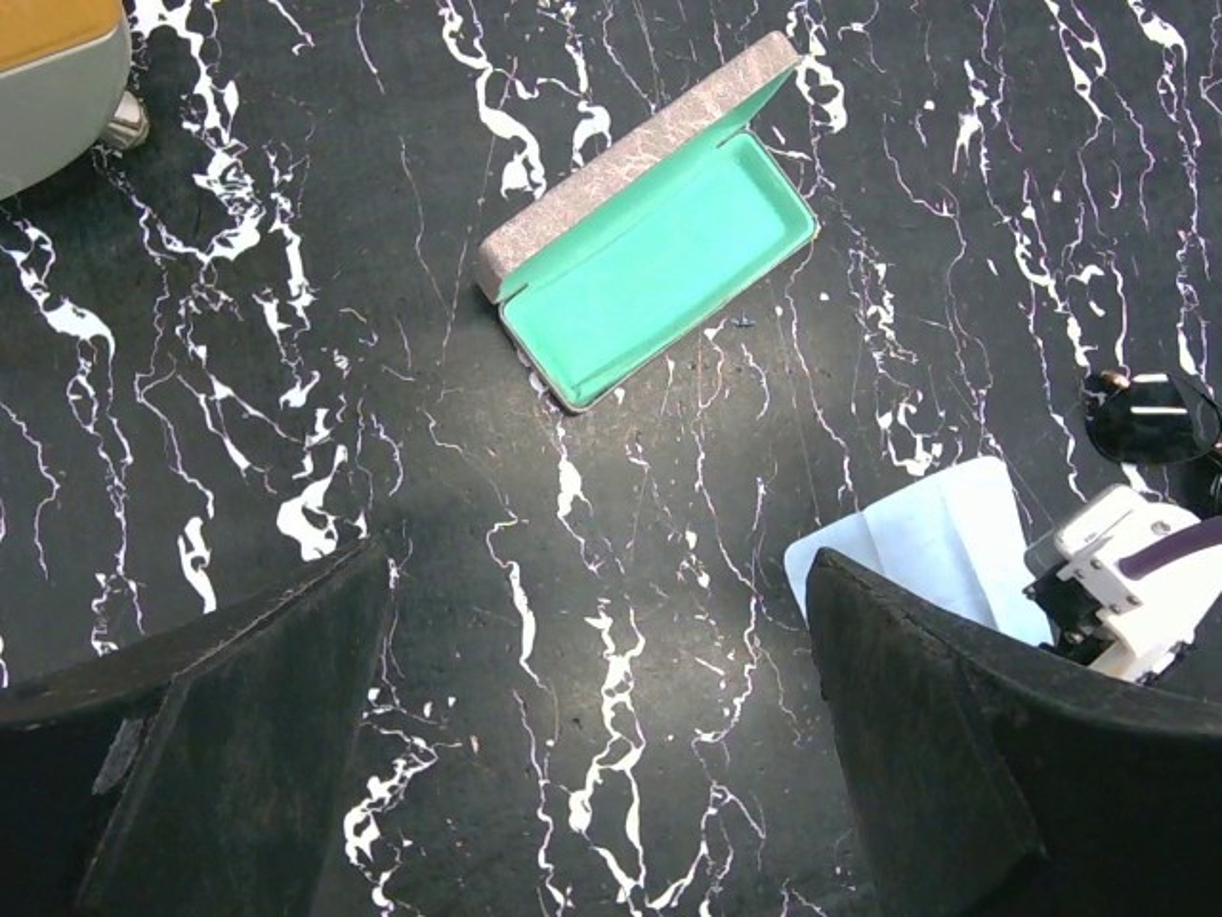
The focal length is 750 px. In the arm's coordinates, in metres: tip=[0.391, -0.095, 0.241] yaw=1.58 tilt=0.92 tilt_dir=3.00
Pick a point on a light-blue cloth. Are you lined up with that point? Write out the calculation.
Light-blue cloth: at (944, 535)
Spot straight below the gripper: (508, 518)
Offset right in the image ≈ 0.236 m
Offset up in the image ≈ -0.010 m
Image right, in the arm's axes = (cos(yaw), sin(yaw)) = (cos(1.58), sin(1.58)) = (-0.009, 1.000)
Image up, in the arm's axes = (-sin(yaw), cos(yaw)) = (-1.000, -0.009)
Move = offset right × image right + offset up × image up = 0.236 × (-0.009, 1.000) + (-0.010) × (-1.000, -0.009) = (0.008, 0.236) m
Goal = tip + move = (0.391, -0.095) + (0.008, 0.236) = (0.399, 0.141) m
Length of the move = √(0.008² + 0.236²) = 0.236 m
Lined up (within 0.02 m)? 0.236 ≥ 0.02, so no
